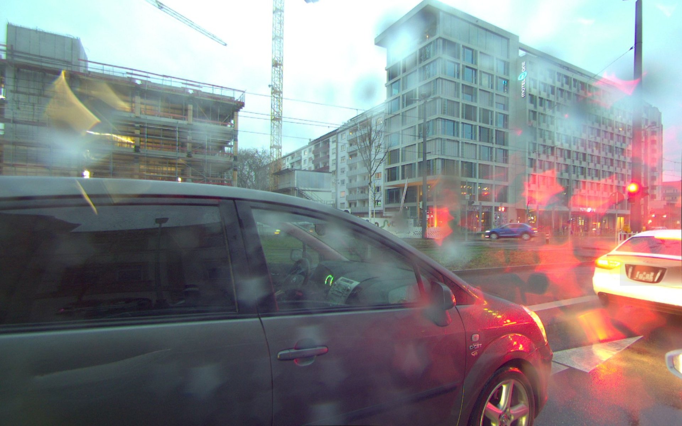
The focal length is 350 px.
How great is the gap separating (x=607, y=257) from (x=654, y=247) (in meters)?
0.62

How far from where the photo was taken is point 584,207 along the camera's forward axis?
239ft

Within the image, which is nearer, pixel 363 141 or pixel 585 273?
pixel 585 273

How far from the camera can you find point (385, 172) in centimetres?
6700

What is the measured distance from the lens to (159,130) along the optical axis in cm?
4410

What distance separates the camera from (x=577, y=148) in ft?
237

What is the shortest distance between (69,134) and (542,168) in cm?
7288

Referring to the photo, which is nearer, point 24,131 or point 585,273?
point 585,273

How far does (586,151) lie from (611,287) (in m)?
85.4

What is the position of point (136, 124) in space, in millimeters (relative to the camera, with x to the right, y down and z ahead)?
(-23129, -9757, 39069)

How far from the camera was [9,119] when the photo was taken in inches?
1296

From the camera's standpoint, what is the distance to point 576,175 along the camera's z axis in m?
71.7

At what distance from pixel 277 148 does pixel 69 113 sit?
111 feet

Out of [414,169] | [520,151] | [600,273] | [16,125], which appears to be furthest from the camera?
[520,151]

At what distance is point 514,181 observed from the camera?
2530 inches

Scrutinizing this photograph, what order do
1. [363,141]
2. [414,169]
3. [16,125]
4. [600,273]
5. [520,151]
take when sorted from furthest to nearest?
[520,151], [414,169], [16,125], [363,141], [600,273]

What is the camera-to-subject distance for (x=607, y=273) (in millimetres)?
5549

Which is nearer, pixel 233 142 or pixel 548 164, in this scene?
pixel 233 142

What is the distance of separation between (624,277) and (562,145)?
7633cm

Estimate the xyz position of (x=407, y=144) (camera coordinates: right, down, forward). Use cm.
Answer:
(1137, -1200, 6167)

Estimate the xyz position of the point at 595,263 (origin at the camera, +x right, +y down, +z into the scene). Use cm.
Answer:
(410, 76, 570)

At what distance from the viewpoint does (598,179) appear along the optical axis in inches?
3006

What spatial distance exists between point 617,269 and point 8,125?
155 feet
